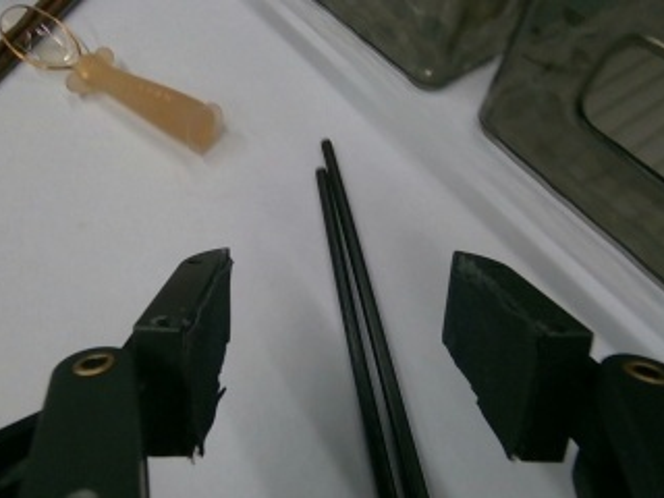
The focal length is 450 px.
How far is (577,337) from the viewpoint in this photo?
0.070 metres

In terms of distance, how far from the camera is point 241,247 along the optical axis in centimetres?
16.3

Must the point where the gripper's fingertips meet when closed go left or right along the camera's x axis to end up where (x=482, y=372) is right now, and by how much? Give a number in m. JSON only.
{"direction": "right", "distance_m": 0.029}

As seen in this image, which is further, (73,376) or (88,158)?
(88,158)

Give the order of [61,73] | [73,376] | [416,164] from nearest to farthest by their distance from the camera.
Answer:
[73,376]
[416,164]
[61,73]

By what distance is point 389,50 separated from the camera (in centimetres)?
20.7

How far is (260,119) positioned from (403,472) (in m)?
0.146

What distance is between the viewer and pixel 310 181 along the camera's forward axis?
0.586 feet

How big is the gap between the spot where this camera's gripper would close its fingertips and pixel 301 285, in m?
0.045

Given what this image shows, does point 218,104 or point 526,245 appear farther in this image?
point 218,104

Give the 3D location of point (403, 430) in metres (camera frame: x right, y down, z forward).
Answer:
(0.021, 0.053, 0.133)

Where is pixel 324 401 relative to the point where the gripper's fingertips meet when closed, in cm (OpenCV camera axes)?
(-0.2, 4.0, 2.5)

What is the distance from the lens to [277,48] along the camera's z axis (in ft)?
0.716

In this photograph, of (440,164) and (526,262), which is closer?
(526,262)

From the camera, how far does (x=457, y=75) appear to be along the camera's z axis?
0.665 ft

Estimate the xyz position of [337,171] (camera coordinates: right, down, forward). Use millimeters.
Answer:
(2, -31, 179)

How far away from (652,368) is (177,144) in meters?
0.176

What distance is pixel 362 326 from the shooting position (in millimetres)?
149

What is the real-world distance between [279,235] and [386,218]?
0.133 feet

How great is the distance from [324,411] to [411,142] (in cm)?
11.3

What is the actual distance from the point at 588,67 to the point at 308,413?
0.439 ft

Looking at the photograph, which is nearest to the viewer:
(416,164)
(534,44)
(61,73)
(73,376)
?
(73,376)

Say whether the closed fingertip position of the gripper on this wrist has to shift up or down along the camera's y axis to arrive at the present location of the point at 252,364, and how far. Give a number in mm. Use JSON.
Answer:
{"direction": "down", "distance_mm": 30}

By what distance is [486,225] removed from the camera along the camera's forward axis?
170mm

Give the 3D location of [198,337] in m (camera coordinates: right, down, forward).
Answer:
(-0.022, 0.014, 0.072)

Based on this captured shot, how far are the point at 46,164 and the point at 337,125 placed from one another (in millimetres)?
125

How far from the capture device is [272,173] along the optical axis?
0.181 metres
